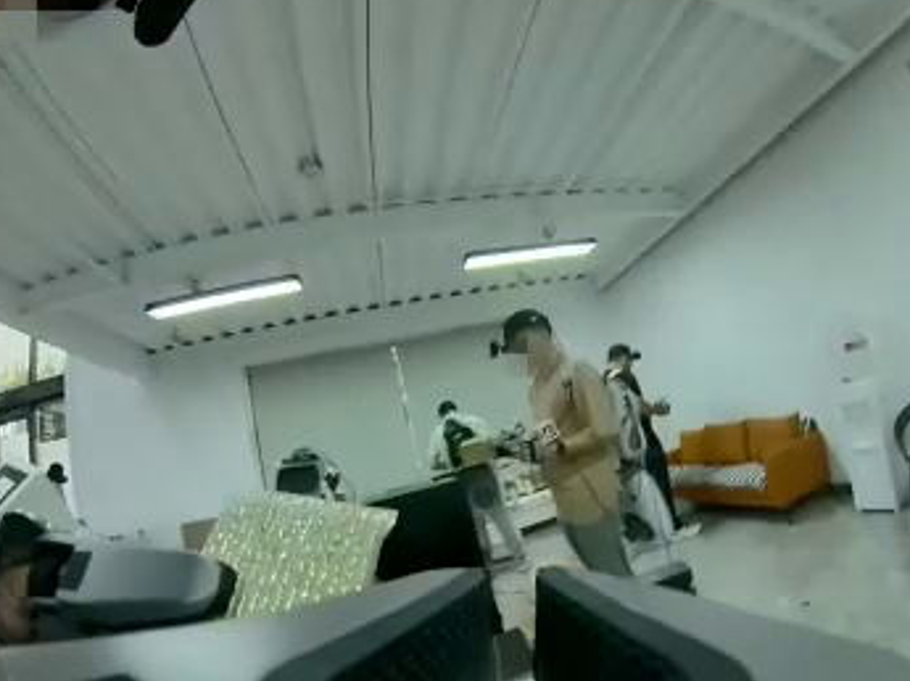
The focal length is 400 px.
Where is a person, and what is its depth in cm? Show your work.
Location: (568, 421)
Endpoints: (531, 454), (617, 431)
Apparent size = √((617 - 531)² + (454 - 431)²) = 89 px
True size ≈ 35.4 cm
Distance from the camera = focal length · true size / apparent size = 400 · 35.4 / 89 = 159.1 cm
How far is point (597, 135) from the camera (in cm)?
256.9
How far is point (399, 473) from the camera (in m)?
4.504
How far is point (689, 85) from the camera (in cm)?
216.8
